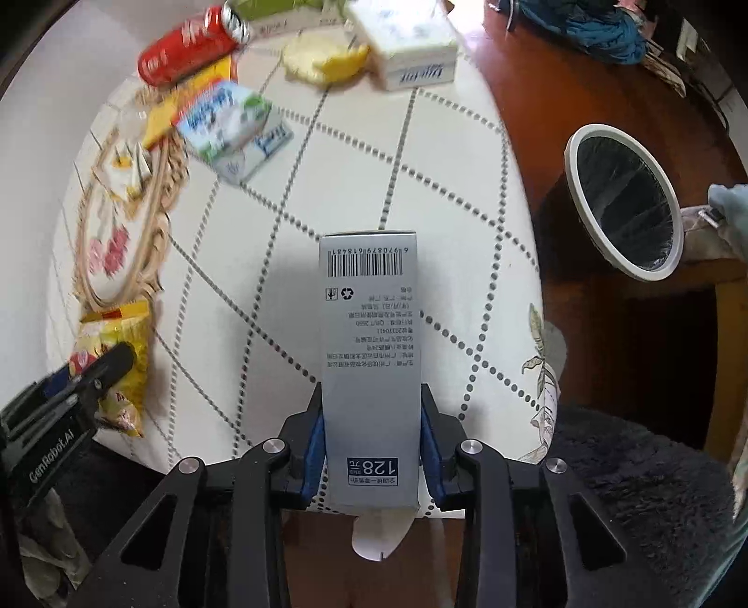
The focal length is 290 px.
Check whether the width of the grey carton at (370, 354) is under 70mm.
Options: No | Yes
Yes
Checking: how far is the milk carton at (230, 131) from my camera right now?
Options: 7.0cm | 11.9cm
11.9cm
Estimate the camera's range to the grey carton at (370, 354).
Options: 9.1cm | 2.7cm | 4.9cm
9.1cm
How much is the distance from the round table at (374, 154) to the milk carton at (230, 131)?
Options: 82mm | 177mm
82mm
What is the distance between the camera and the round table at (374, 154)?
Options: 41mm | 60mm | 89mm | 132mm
132mm
